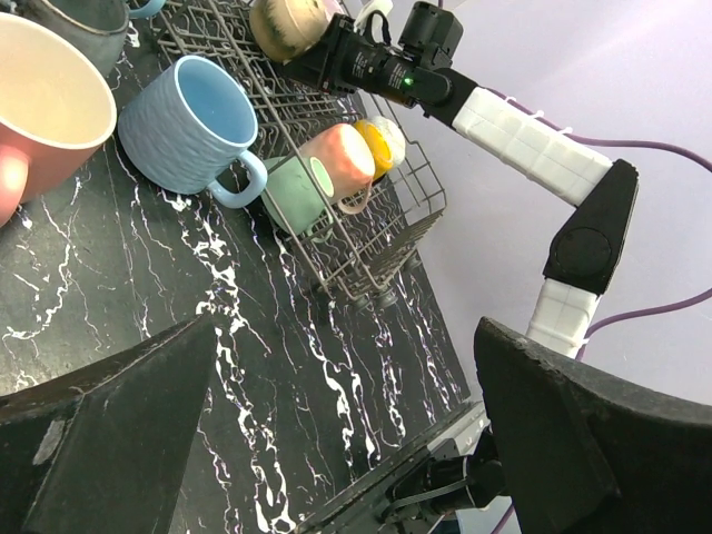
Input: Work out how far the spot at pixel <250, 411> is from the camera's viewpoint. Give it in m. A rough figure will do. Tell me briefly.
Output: The spot at pixel <250, 411> sits about 0.39 m away.
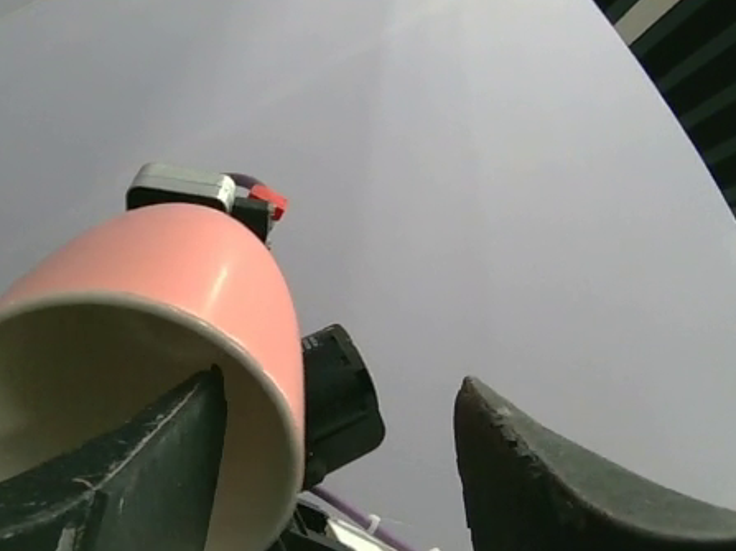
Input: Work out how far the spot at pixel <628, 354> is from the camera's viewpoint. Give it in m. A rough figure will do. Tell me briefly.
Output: The spot at pixel <628, 354> sits about 0.76 m away.
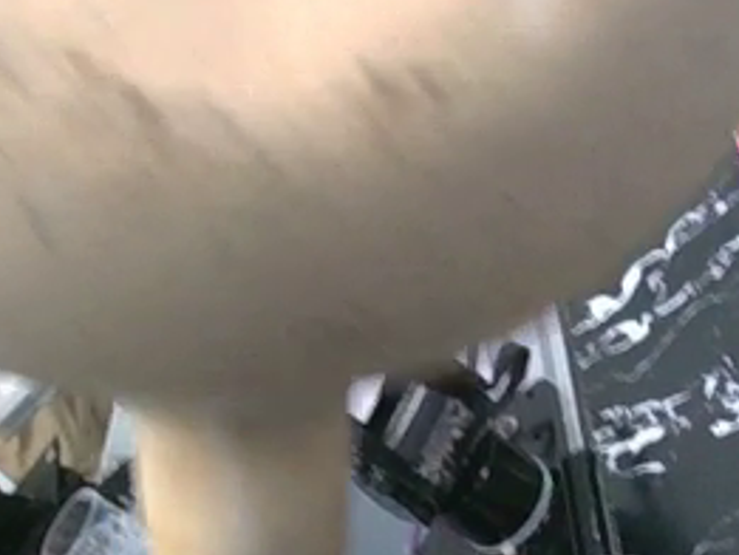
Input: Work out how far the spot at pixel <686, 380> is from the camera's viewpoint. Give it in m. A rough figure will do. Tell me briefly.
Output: The spot at pixel <686, 380> sits about 0.63 m away.
